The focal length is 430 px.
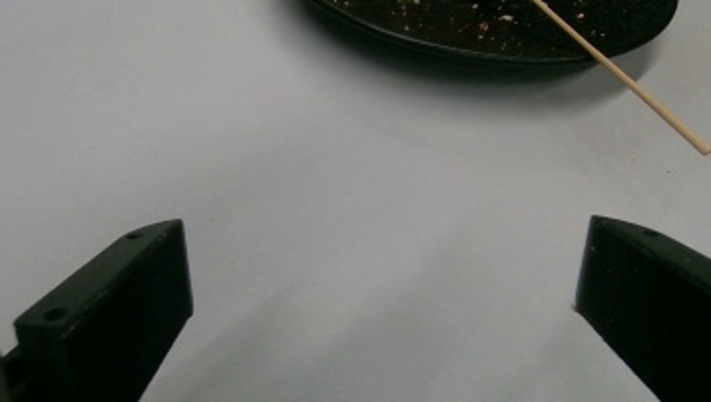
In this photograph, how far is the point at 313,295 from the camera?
132mm

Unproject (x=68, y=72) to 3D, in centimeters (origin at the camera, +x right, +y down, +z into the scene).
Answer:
(-12.5, -5.6, 18.3)

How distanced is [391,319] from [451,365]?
21 millimetres

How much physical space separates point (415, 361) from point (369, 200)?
5.8 centimetres

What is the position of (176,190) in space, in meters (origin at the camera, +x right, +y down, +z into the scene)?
(-0.064, -0.004, 0.151)

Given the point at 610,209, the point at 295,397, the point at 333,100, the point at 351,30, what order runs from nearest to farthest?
the point at 295,397
the point at 610,209
the point at 333,100
the point at 351,30

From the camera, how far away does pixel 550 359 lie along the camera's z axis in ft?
0.414

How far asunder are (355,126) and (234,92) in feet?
0.178

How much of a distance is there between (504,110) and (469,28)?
44mm

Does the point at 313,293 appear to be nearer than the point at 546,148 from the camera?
Yes

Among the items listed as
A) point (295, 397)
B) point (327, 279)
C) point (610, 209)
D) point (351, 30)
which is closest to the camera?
point (295, 397)

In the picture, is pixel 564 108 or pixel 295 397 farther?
pixel 564 108

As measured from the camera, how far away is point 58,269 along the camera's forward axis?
0.426 feet

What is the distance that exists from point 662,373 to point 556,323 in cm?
6.1

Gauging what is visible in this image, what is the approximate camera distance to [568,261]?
14.7 centimetres

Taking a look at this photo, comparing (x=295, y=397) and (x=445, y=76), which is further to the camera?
(x=445, y=76)

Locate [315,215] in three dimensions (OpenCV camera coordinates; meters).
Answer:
(-0.014, 0.005, 0.149)

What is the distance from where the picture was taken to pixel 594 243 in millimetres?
90

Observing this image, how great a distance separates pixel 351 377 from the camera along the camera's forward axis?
0.119m

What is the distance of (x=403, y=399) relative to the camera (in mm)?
116

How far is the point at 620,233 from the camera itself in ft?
0.275

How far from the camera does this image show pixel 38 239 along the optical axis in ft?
0.444

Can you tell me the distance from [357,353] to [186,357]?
0.048 metres
